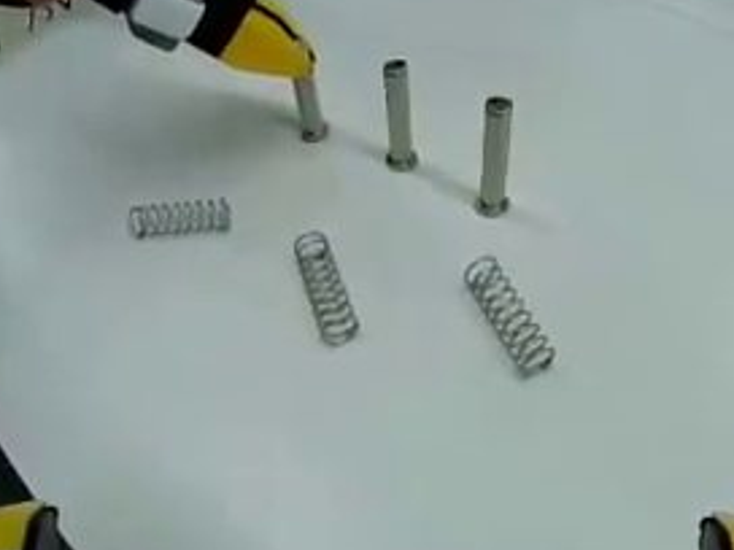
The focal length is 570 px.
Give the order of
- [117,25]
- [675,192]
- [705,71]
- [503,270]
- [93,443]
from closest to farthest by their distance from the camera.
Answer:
[93,443] < [503,270] < [675,192] < [705,71] < [117,25]

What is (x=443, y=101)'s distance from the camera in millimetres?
336

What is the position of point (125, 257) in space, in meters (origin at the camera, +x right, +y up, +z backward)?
(-0.122, 0.009, -0.271)

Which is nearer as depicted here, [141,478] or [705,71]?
[141,478]

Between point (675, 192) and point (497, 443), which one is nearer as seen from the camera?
point (497, 443)

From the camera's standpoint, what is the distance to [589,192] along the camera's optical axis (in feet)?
0.891

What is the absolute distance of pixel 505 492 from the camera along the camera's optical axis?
0.584 ft

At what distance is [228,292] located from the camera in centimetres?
24.9

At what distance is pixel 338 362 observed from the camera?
220 millimetres

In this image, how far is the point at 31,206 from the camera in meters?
0.312

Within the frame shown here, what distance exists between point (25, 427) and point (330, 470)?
135mm

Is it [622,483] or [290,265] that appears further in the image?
[290,265]

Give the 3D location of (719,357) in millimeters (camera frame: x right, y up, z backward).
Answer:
(144, -34, -201)

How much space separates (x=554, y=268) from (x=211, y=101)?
25.3cm

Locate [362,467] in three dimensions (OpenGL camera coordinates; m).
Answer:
(-0.001, -0.067, -0.190)

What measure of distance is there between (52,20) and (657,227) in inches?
26.53

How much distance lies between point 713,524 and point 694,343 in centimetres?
13.4

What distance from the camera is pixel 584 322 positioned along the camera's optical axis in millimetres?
221

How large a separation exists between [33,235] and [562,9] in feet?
1.428

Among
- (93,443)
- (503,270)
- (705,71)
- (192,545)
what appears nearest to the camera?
(192,545)

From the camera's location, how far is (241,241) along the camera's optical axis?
10.62 inches

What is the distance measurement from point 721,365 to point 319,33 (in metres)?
0.366

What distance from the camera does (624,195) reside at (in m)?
0.269
